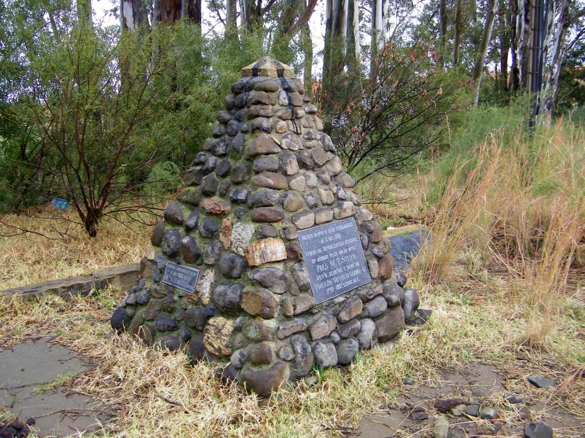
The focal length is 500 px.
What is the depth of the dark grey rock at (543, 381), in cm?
305.7
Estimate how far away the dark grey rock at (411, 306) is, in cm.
363.7
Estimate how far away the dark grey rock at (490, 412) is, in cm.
272.7
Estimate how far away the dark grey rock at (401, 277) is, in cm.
369.9
